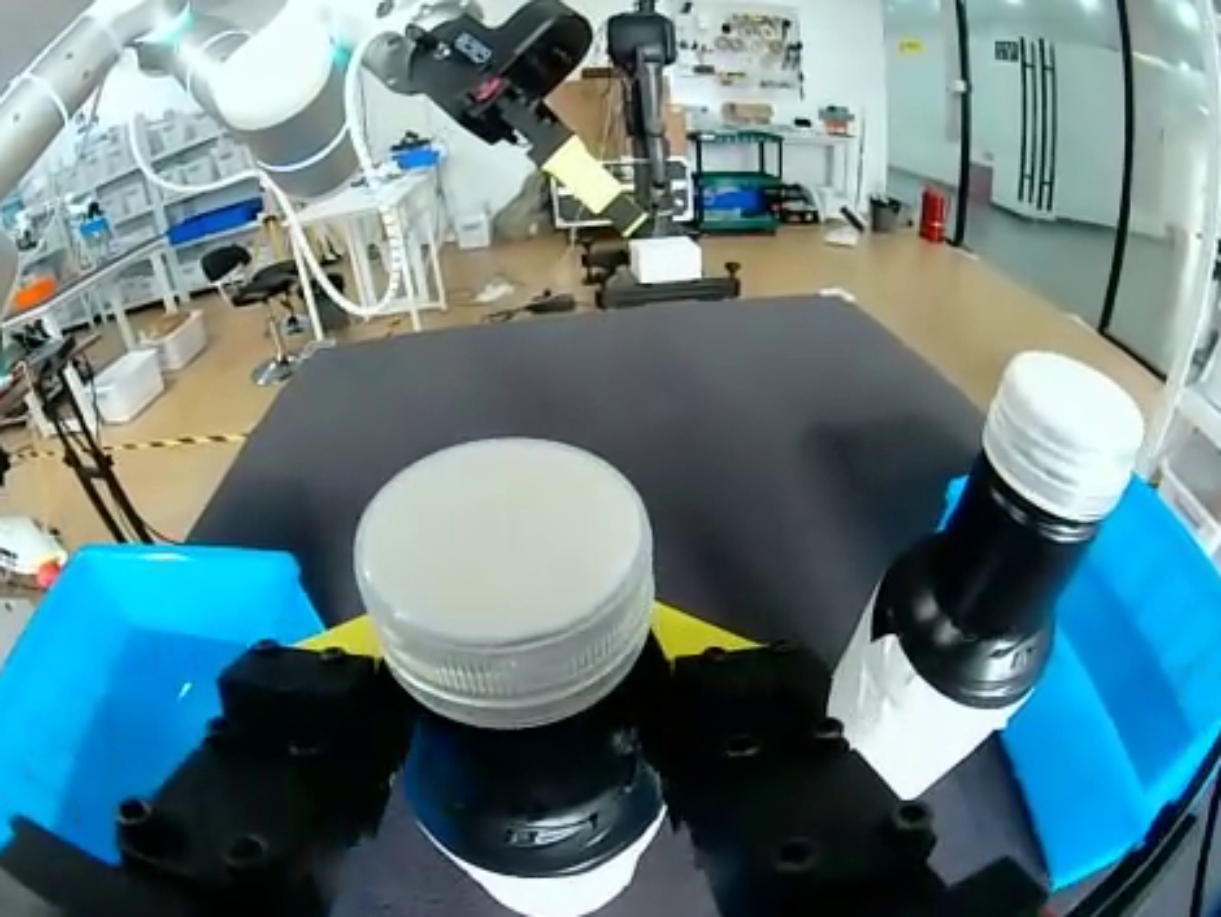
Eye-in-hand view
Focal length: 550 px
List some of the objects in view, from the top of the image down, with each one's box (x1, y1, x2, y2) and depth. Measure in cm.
cardboard box: [546, 78, 688, 158], 349.0 cm
cardboard box: [720, 101, 774, 125], 371.3 cm
small white box: [210, 140, 252, 177], 325.7 cm
small white box: [182, 156, 218, 187], 329.4 cm
red fire extinguisher: [920, 187, 948, 244], 318.7 cm
blue plastic bin: [169, 197, 262, 247], 345.8 cm
small white box: [455, 210, 491, 249], 380.3 cm
small white box: [629, 236, 701, 286], 236.6 cm
black office chair: [200, 244, 299, 387], 217.8 cm
white storage bin: [145, 309, 208, 371], 261.8 cm
white storage bin: [94, 348, 164, 423], 210.6 cm

